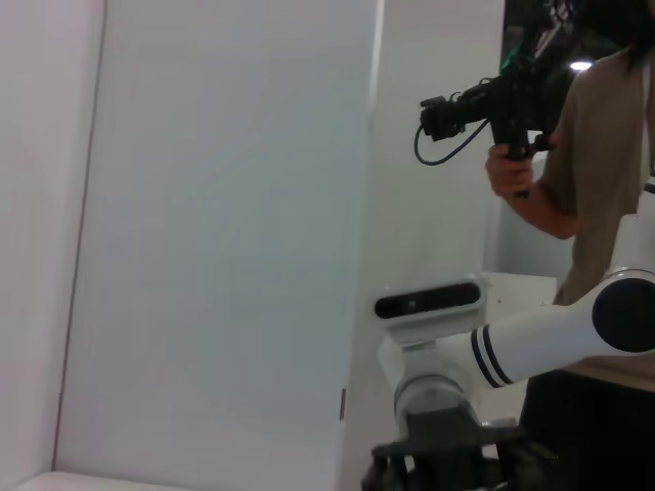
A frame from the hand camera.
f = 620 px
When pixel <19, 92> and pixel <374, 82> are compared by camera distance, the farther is pixel <374, 82>.
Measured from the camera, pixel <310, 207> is eighty-two centimetres away.
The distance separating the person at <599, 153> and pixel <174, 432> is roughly sixty-nine centimetres.
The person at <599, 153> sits eighty-six centimetres from the camera.
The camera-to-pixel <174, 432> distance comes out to eighty-three centimetres.
